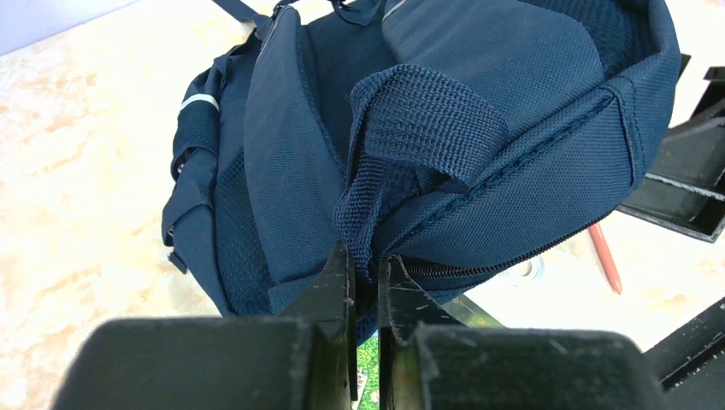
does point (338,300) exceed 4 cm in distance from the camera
Yes
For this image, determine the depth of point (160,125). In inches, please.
18.0
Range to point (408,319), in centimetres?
7.7
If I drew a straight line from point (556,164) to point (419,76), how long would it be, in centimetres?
5.6
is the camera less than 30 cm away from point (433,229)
Yes
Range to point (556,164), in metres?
0.123
